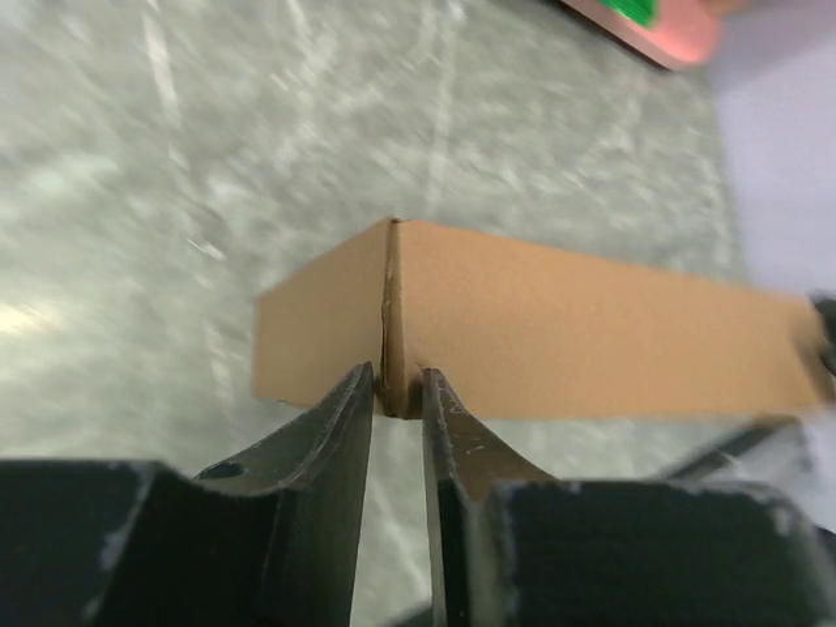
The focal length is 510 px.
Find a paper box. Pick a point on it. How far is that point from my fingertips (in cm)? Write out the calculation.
Where the fingertips would meet: at (395, 377), depth ≈ 14.9 cm
Paper box: at (538, 332), depth ≈ 18.2 cm
Forward = object depth - fingertip depth = 18.2 - 14.9 = 3.3 cm
Right of the fingertips ≈ 4.9 cm
Down from the fingertips ≈ -1.2 cm
Total distance = √(forward² + right² + down²) = √(3.3² + 4.9² + (-1.2)²) = 6.0 cm
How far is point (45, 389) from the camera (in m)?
0.251
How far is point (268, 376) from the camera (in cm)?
27.2
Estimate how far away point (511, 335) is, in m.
0.175
